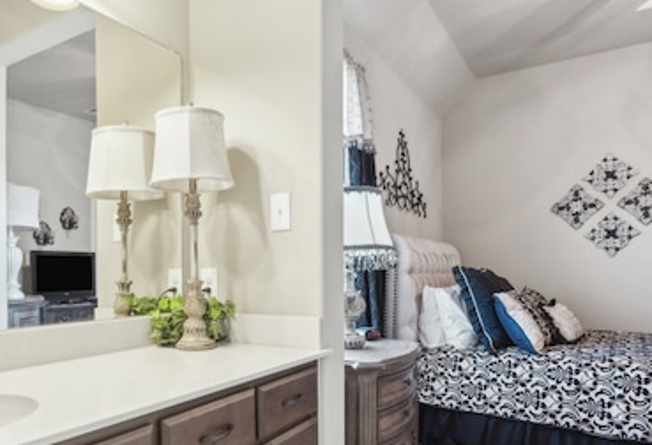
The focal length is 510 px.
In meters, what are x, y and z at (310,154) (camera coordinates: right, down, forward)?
(-0.06, -0.21, 1.70)

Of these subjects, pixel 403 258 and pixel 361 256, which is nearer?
pixel 361 256

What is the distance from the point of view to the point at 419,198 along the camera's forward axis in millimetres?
4600

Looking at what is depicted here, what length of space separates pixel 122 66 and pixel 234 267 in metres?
0.78

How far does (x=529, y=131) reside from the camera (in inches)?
201

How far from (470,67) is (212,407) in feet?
14.9

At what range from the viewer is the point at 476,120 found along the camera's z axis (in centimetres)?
528

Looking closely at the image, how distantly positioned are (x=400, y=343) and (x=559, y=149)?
302cm

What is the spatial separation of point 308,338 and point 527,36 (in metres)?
3.66

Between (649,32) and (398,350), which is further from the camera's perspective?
(649,32)

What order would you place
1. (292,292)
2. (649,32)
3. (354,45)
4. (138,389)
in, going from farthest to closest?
(649,32) → (354,45) → (292,292) → (138,389)

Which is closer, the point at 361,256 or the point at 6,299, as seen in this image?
the point at 6,299

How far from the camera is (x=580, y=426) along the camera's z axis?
2.89 meters

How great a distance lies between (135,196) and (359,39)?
2259mm

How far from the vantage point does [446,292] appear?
3524mm

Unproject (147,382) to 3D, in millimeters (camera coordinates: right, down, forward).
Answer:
(-412, 369, 1105)

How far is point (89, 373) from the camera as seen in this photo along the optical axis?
3.95 feet

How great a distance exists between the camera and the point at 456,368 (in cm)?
318

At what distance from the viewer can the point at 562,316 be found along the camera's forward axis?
3750mm

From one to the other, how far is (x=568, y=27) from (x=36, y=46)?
3976 mm

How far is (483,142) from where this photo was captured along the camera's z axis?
5.22 m

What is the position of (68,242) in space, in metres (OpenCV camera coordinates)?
(-0.83, 0.06, 1.55)

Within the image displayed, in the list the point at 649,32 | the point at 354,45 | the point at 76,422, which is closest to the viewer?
the point at 76,422
